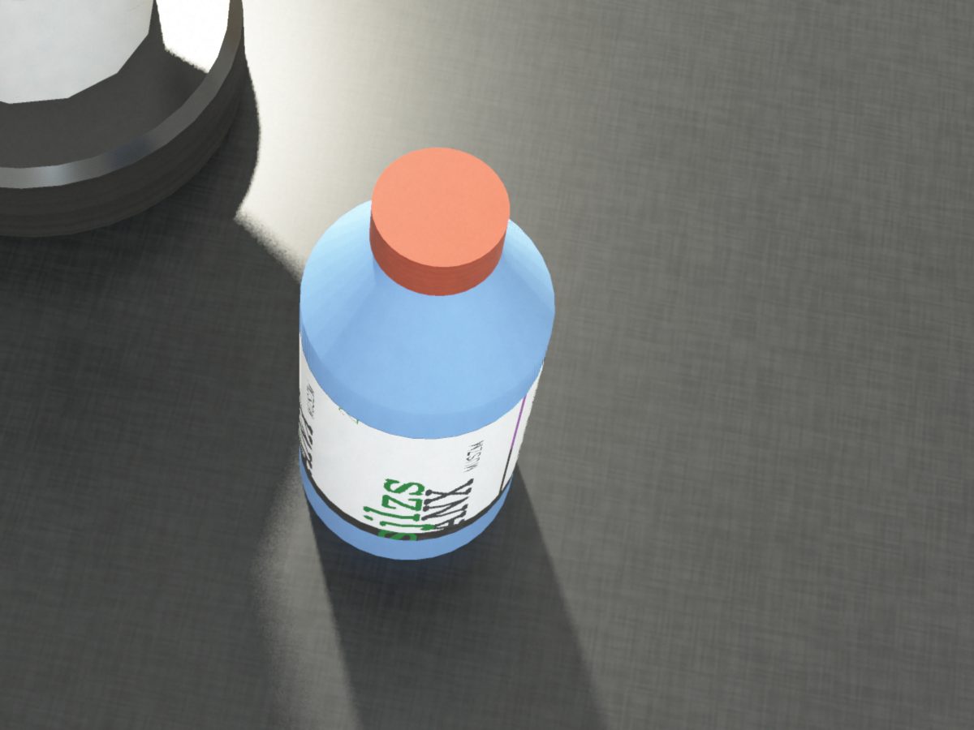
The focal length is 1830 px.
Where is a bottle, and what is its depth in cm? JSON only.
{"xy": [420, 358], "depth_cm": 41.0}
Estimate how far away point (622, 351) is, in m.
0.539
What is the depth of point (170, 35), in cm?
53.2
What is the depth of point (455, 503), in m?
0.472
